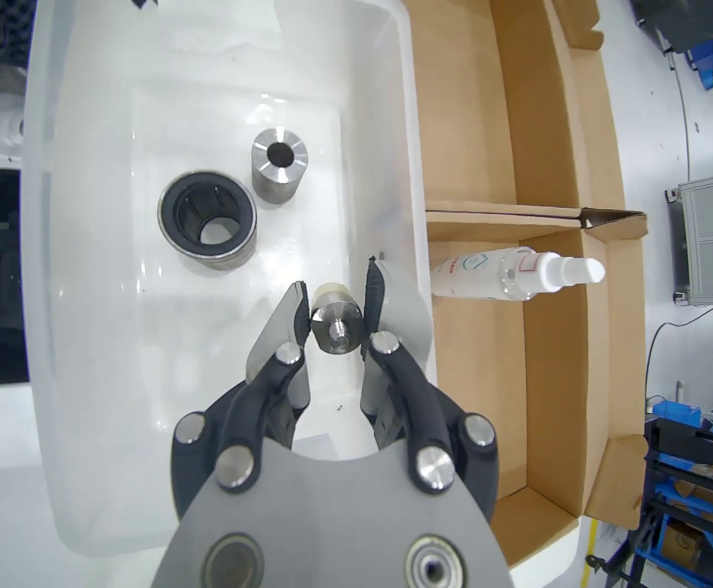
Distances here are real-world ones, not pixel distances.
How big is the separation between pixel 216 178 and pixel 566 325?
34.8 centimetres

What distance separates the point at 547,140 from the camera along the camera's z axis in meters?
0.27

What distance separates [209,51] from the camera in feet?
0.58

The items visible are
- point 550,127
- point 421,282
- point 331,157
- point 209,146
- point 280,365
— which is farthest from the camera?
point 550,127

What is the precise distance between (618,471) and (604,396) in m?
0.10

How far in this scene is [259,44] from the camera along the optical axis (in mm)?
174

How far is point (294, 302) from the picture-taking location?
111 mm

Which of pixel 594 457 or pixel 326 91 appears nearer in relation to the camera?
pixel 326 91

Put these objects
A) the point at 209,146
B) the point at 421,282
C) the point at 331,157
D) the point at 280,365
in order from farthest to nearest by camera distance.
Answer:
the point at 331,157, the point at 209,146, the point at 421,282, the point at 280,365

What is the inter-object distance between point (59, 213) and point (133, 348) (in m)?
0.10

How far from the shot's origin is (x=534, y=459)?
30.6 centimetres

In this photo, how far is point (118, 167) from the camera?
185 millimetres

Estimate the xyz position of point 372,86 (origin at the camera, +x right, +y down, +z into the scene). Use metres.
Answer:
(0.019, -0.146, 0.190)

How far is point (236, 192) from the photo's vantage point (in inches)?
5.95

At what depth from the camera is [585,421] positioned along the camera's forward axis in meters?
0.26

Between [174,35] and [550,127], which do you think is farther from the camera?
[550,127]

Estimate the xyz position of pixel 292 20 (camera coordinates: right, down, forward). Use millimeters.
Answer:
(-35, -169, 159)

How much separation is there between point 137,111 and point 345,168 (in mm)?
169

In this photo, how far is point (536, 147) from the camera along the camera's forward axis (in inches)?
11.08

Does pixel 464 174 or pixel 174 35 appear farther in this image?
pixel 464 174

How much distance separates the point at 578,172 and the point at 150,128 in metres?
0.39

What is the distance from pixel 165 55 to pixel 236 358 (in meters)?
0.23

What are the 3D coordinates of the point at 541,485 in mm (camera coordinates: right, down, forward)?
(237, 243, 297)
